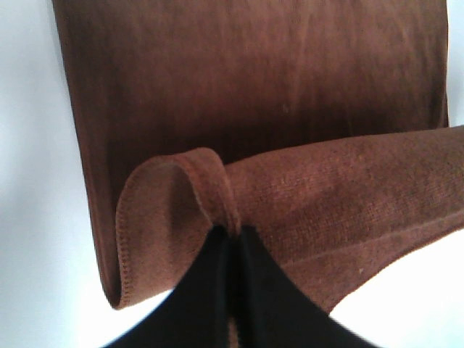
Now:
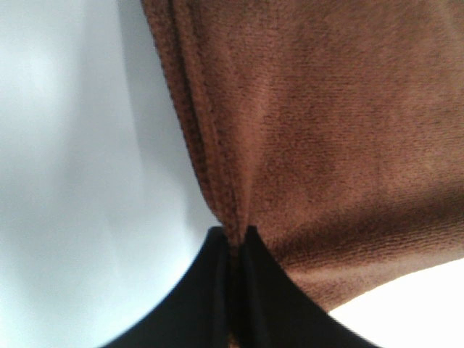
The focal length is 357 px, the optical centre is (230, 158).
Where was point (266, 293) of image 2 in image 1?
on the gripper
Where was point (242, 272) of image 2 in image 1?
on the gripper
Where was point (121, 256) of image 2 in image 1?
[23, 235]
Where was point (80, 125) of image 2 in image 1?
out of view
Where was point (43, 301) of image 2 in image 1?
out of view
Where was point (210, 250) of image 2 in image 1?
on the gripper
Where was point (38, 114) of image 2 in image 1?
out of view
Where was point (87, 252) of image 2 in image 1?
out of view
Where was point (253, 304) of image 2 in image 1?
on the gripper
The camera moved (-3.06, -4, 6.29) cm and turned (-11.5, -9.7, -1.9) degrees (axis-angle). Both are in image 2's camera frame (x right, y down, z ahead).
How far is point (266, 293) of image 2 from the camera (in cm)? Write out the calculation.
Same point in image 1: it moves with the camera, so can't triangulate
Depth by eye ~ 7.8 cm
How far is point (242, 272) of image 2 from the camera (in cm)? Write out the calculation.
Same point in image 1: it moves with the camera, so can't triangulate
Depth by eye ~ 9.3 cm
